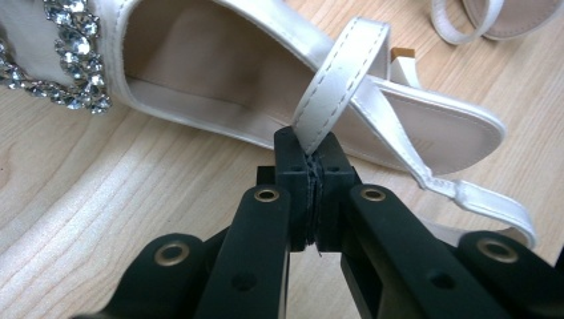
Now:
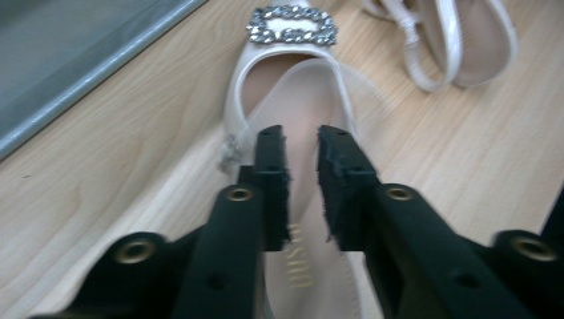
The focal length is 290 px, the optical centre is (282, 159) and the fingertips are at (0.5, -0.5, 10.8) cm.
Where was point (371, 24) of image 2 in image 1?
out of view
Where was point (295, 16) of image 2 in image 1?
out of view
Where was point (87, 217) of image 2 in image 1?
[22, 192]
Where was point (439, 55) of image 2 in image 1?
[467, 2]
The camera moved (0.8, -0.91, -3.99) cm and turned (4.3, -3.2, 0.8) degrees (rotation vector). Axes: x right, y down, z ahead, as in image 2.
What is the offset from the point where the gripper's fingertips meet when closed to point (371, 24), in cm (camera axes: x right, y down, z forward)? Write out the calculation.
Same point in image 1: out of view, so can't triangulate
Depth ≈ 24.8 cm
Right of the camera ≈ 7.7 cm
Down from the camera ≈ -11.7 cm
From the fingertips = (right, down, depth) - fingertips = (7.7, -11.7, 24.8) - (0.5, -0.5, 10.8) = (7.2, -11.2, 14.0) cm
Between the fingers? no
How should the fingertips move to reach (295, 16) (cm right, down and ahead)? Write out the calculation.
Same point in image 1: out of view, so can't triangulate
Depth ≈ 18.8 cm
Right of the camera = (x - centre x) · depth / focal length = (295 - 282) · 18.8 / 290 = 0.8 cm
Down from the camera = (y - centre y) · depth / focal length = (16 - 159) · 18.8 / 290 = -9.3 cm
From the fingertips = (right, down, depth) - fingertips = (0.8, -9.3, 18.8) - (0.5, -0.5, 10.8) = (0.3, -8.8, 8.0) cm
Between the fingers? no
